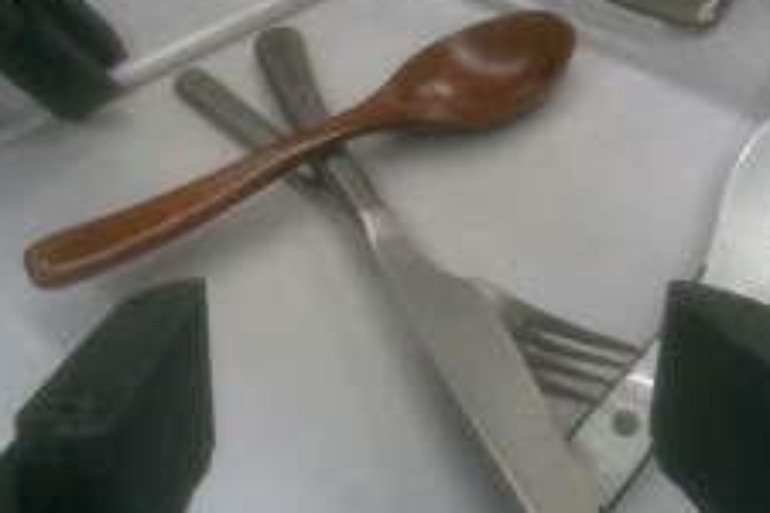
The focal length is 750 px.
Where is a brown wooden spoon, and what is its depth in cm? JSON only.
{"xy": [326, 145], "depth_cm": 22.2}
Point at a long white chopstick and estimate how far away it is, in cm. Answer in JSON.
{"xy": [227, 22], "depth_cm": 28.7}
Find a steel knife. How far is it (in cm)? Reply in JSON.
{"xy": [480, 381], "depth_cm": 17.3}
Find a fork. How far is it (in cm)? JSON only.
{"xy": [556, 347], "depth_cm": 19.3}
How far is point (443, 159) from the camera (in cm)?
23.6
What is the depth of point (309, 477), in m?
0.185
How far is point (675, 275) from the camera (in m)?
0.203
